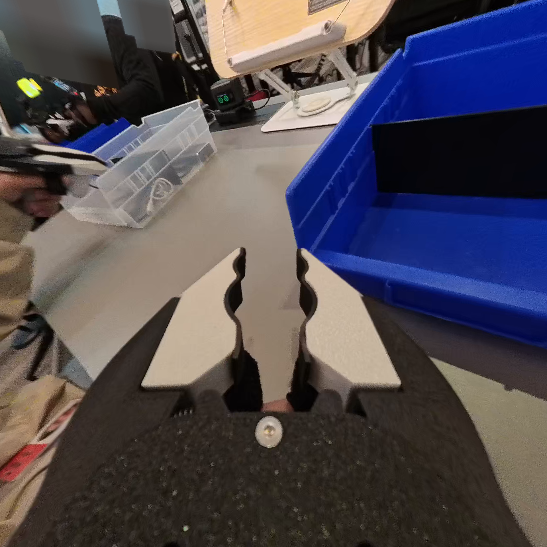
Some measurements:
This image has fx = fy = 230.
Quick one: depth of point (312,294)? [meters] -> It's about 0.097 meters away.
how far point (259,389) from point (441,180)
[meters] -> roughly 0.253 meters
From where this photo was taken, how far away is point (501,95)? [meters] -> That's 0.245 meters.
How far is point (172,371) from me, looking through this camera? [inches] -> The camera is 2.6 inches from point (172,371).
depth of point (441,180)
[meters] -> Around 0.221 meters.
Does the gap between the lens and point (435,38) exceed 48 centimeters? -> no
